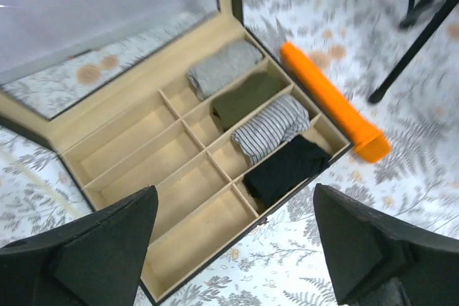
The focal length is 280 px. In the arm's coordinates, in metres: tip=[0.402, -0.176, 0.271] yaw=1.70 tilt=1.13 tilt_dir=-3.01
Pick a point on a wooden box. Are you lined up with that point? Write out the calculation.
Wooden box: pixel (139, 137)
Going straight down, the gripper lands at: (236, 214)
Error right in the image ≈ -0.148 m
Error up in the image ≈ 0.114 m
Image right, in the arm's axes = (cos(yaw), sin(yaw)) = (cos(1.70), sin(1.70)) = (-0.129, 0.992)
Image up, in the arm's axes = (-sin(yaw), cos(yaw)) = (-0.992, -0.129)
Move = error right × image right + error up × image up = -0.148 × (-0.129, 0.992) + 0.114 × (-0.992, -0.129) = (-0.094, -0.162) m
Target = tip + move = (0.402, -0.176) + (-0.094, -0.162) = (0.308, -0.338) m
Length of the move = √((-0.094)² + (-0.162)²) = 0.187 m
Lined up (within 0.02 m)? 0.187 ≥ 0.02, so no
